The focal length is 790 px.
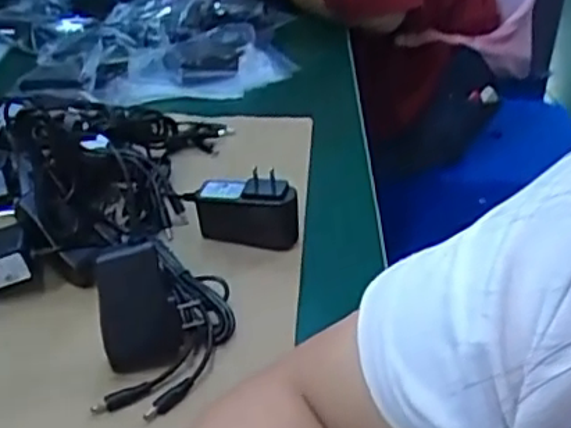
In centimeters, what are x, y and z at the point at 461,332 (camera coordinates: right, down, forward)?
(6.0, 4.0, 27.2)

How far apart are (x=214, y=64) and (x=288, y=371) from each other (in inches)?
20.52

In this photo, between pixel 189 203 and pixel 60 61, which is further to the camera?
pixel 60 61

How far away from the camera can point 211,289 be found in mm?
507

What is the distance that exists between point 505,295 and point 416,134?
0.913 metres

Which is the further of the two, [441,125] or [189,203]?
[441,125]

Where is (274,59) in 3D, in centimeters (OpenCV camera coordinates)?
(-1.2, -17.3, 87.9)

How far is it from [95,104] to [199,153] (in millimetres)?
137

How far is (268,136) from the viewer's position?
0.728 m

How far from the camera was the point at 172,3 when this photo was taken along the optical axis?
2.961 ft

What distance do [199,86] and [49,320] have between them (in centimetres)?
37.0

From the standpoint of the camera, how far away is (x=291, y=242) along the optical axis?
574mm

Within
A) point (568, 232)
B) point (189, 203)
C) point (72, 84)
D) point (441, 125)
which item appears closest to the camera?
point (568, 232)

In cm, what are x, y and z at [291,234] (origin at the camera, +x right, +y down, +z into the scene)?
(0.4, 1.5, 57.1)

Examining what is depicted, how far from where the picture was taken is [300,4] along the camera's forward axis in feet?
3.236

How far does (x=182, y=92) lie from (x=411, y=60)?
442 mm

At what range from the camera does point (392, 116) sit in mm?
1129

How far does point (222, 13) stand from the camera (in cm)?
91.1

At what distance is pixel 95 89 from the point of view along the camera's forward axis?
76.3 centimetres

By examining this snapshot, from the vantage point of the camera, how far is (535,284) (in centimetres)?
24.5

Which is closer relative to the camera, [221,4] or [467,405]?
[467,405]

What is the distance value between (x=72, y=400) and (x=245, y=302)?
18.8 cm

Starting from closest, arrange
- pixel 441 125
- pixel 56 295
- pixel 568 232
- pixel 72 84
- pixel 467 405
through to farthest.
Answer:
pixel 568 232 < pixel 467 405 < pixel 56 295 < pixel 72 84 < pixel 441 125
